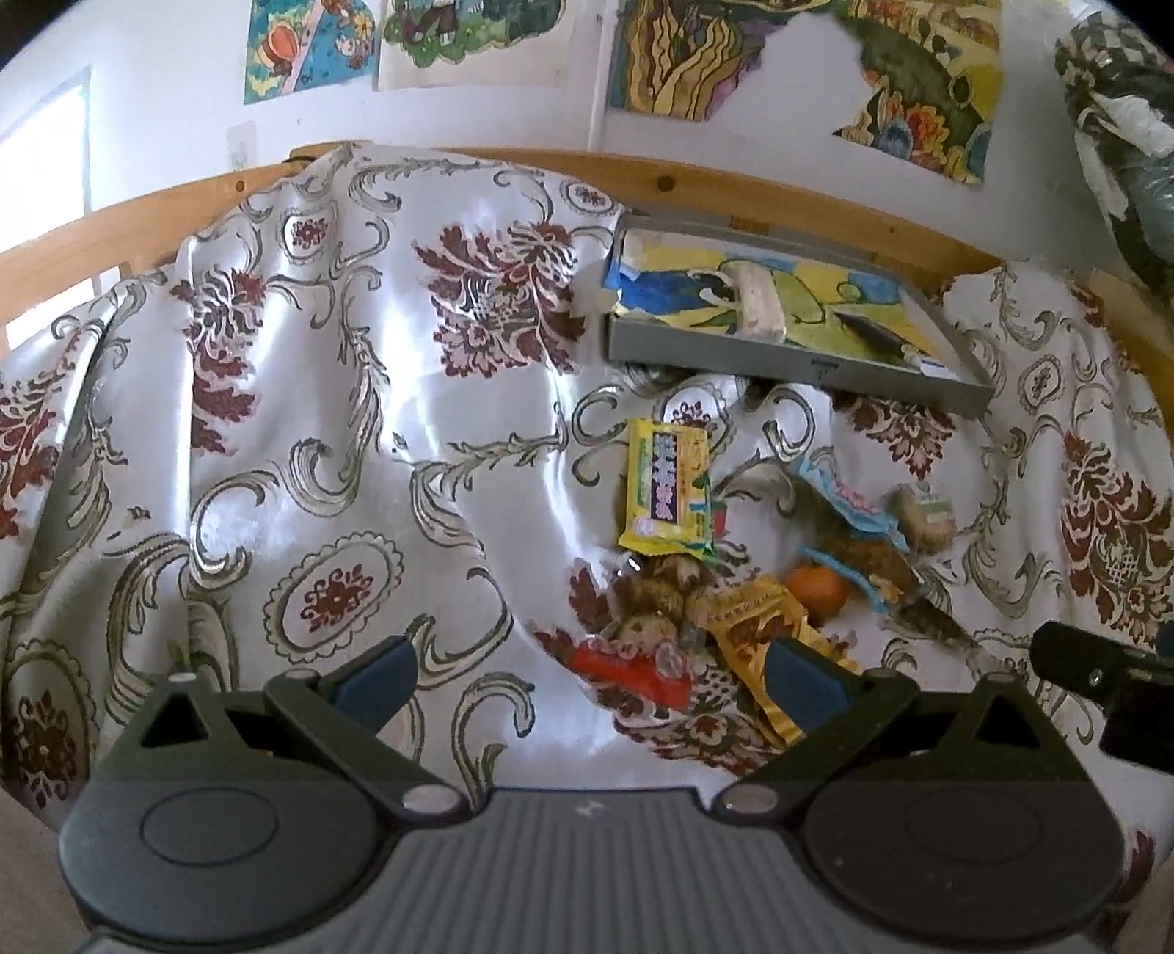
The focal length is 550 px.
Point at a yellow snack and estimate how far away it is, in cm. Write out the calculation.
Location: (666, 514)
Endpoints: (627, 485), (708, 492)
Size in the image = √((708 - 627)² + (492 - 485)²) = 81 px
True size ≈ 5.0 cm
Depth = focal length · true size / size in the image = 550 · 5.0 / 81 = 34.0 cm
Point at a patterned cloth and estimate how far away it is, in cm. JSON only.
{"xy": [340, 428], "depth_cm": 30.0}
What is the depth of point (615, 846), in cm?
4.9
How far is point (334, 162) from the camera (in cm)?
40.3
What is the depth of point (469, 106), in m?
0.552
